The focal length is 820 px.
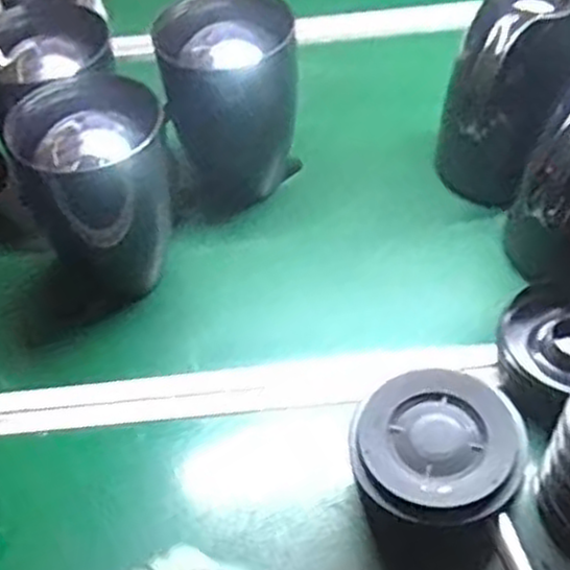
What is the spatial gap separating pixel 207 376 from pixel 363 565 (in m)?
0.21

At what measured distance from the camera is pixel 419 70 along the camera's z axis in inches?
37.13

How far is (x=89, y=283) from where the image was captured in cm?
75.1

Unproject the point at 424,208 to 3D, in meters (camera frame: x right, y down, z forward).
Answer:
(0.136, -0.074, 0.819)

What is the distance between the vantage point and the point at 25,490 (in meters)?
0.67

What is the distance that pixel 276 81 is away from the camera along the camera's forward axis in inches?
29.02

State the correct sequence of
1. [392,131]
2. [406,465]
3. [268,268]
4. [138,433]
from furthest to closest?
[392,131], [268,268], [138,433], [406,465]

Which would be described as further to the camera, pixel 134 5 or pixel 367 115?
pixel 134 5

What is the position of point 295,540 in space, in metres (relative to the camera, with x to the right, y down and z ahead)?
(0.008, 0.195, 0.617)

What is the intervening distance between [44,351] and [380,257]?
325 millimetres

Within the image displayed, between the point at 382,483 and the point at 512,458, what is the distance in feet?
0.29

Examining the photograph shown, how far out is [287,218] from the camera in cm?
81.6

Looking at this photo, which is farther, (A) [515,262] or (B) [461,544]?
(A) [515,262]

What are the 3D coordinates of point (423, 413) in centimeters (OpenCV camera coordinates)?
(9.9, 9.3, 59.2)

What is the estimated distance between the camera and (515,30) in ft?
2.32

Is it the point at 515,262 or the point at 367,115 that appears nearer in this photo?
the point at 515,262

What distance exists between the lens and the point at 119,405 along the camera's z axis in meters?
0.69

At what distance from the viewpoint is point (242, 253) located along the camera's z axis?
0.79 metres

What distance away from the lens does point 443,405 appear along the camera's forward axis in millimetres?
594

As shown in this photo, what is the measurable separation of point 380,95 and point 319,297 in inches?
11.18

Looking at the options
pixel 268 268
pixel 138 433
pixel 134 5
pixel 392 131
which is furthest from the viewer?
pixel 134 5

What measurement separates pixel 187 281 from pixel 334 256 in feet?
0.47

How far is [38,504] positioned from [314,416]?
9.74 inches
